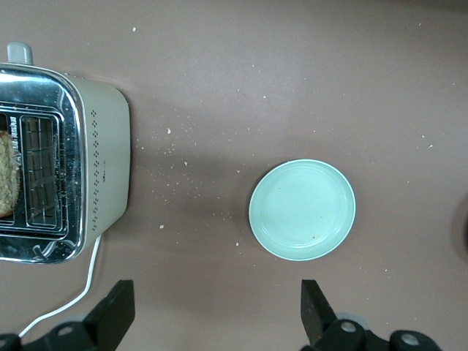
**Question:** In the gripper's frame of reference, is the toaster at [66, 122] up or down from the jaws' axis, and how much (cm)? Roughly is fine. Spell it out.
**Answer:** up by eleven centimetres

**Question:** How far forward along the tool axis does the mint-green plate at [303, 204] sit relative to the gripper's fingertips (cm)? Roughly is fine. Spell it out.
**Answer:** thirty-seven centimetres

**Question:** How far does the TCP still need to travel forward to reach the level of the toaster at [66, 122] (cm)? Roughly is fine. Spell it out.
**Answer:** seventeen centimetres

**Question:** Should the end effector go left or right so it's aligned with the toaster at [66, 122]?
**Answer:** left

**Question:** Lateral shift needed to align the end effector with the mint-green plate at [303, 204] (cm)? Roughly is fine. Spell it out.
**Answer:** right by fourteen centimetres

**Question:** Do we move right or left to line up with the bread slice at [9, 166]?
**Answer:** left

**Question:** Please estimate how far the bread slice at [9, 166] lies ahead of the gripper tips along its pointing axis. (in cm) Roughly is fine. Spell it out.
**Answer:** eighteen centimetres

